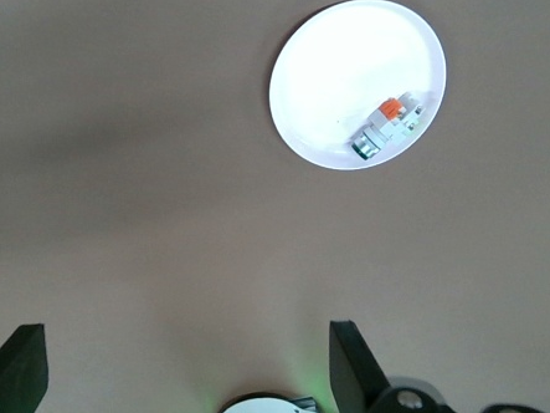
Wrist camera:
**Question:** Would a 40 cm slot accommodate the small white plate at (x=364, y=51) widthwise? True or false?
**Answer:** True.

